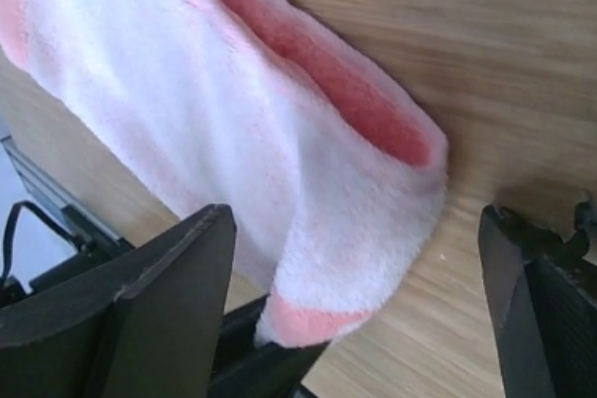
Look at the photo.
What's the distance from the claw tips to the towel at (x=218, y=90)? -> roughly 6.8 centimeters
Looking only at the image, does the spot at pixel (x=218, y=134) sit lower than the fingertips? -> no
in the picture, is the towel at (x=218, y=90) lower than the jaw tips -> no
